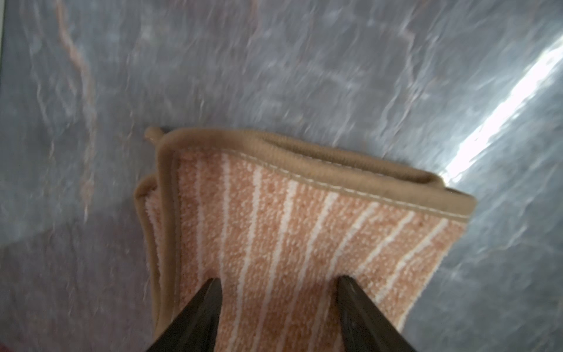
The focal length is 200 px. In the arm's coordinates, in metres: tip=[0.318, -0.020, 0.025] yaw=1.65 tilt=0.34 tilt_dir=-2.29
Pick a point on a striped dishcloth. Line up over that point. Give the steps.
Striped dishcloth: at (304, 243)
Spot straight below the gripper: (281, 281)
Offset right in the image ≈ 0.011 m
Offset up in the image ≈ 0.021 m
Image right, in the arm's axes = (cos(yaw), sin(yaw)) = (cos(1.65), sin(1.65)) = (-0.079, 0.997)
Image up, in the arm's axes = (-sin(yaw), cos(yaw)) = (-0.997, -0.079)
Move = offset right × image right + offset up × image up = 0.011 × (-0.079, 0.997) + 0.021 × (-0.997, -0.079) = (-0.022, 0.009) m
Target = tip + move = (0.318, -0.020) + (-0.022, 0.009) = (0.296, -0.011) m
Distance to move = √((-0.022)² + 0.009²) = 0.024 m
Already lined up (within 0.02 m)? 0.024 ≥ 0.02, so no
